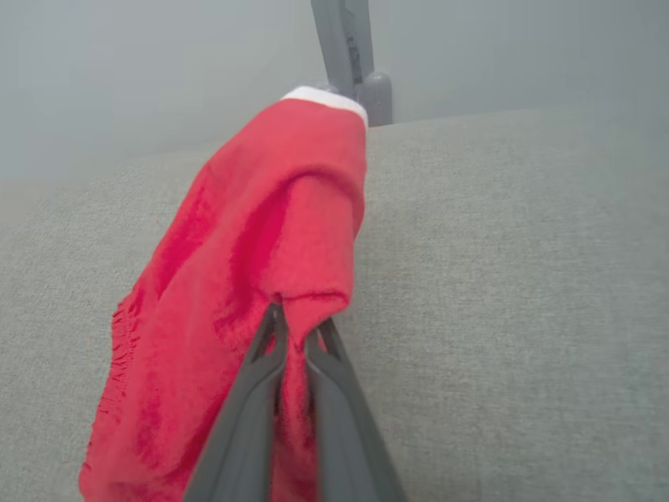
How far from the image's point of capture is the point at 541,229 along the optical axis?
19.7cm

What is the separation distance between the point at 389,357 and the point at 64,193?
14.28 inches

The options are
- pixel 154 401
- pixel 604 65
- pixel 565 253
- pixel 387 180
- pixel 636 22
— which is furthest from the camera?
pixel 604 65

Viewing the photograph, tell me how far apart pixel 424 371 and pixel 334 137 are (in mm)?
112

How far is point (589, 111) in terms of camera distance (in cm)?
24.8

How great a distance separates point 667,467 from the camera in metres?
0.129

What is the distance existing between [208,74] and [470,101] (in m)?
0.393

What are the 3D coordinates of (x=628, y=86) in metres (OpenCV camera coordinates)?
(0.389, -0.217, 0.505)

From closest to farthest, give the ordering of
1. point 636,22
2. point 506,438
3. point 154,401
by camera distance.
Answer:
point 154,401 → point 506,438 → point 636,22

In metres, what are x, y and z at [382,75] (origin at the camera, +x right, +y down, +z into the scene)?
(0.067, -0.250, 0.524)

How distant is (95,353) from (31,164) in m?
0.811

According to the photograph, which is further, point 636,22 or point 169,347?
point 636,22

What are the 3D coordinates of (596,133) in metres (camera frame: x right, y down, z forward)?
(0.161, -0.072, 0.234)

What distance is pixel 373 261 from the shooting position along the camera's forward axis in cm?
20.2

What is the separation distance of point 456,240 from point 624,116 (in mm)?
144

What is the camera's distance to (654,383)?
14.5cm

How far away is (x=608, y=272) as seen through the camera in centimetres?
17.7

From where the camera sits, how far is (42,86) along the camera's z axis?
0.556 meters

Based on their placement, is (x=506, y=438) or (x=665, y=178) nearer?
(x=506, y=438)

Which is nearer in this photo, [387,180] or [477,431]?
[477,431]

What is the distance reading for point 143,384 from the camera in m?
0.106

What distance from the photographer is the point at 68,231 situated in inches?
11.02

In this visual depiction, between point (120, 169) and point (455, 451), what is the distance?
0.371 meters
